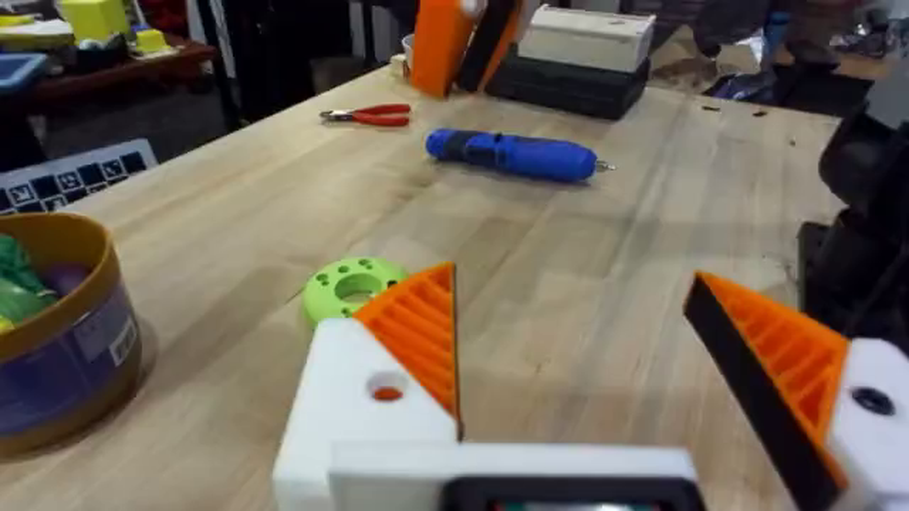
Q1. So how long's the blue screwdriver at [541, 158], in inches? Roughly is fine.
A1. 9 in

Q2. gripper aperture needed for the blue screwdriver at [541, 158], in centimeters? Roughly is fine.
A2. 4 cm

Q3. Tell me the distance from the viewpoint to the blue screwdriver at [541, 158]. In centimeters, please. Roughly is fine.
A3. 60 cm

